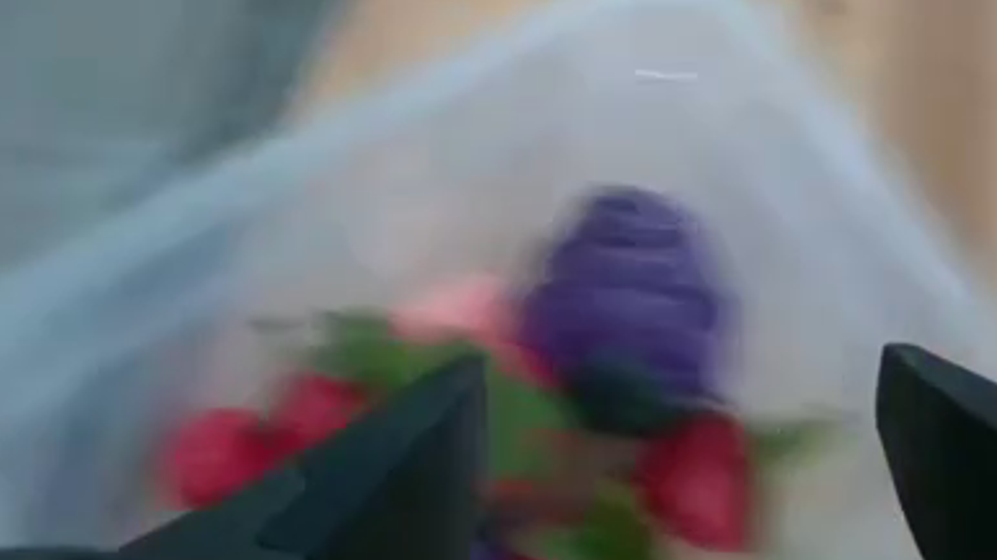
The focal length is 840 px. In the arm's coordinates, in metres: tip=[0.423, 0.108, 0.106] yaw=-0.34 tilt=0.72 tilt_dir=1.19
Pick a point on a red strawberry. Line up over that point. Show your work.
Red strawberry: at (693, 476)
Going straight down, the gripper lands at: (638, 458)
Gap right in the picture ≈ 0.012 m
Gap up in the picture ≈ -0.004 m
Picture right, in the arm's axes = (cos(yaw), sin(yaw)) = (cos(-0.34), sin(-0.34)) = (0.943, -0.333)
Picture up, in the arm's axes = (-sin(yaw), cos(yaw)) = (0.333, 0.943)
Move = gap right × picture right + gap up × picture up = 0.012 × (0.943, -0.333) + (-0.004) × (0.333, 0.943) = (0.010, -0.008) m
Goal = tip + move = (0.423, 0.108) + (0.010, -0.008) = (0.433, 0.100) m
Distance to move = √(0.010² + (-0.008)²) = 0.013 m
Lined up to begin with (within 0.02 m)? 0.013 < 0.02, so yes
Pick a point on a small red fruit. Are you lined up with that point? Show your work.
Small red fruit: at (321, 403)
Going straight down, the gripper lands at: (638, 458)
Gap right in the picture ≈ -0.069 m
Gap up in the picture ≈ 0.011 m
Picture right, in the arm's axes = (cos(yaw), sin(yaw)) = (cos(-0.34), sin(-0.34)) = (0.943, -0.333)
Picture up, in the arm's axes = (-sin(yaw), cos(yaw)) = (0.333, 0.943)
Move = gap right × picture right + gap up × picture up = -0.069 × (0.943, -0.333) + 0.011 × (0.333, 0.943) = (-0.061, 0.033) m
Goal = tip + move = (0.423, 0.108) + (-0.061, 0.033) = (0.362, 0.141) m
Distance to move = √((-0.061)² + 0.033²) = 0.069 m
Lined up (within 0.02 m)? 0.069 ≥ 0.02, so no
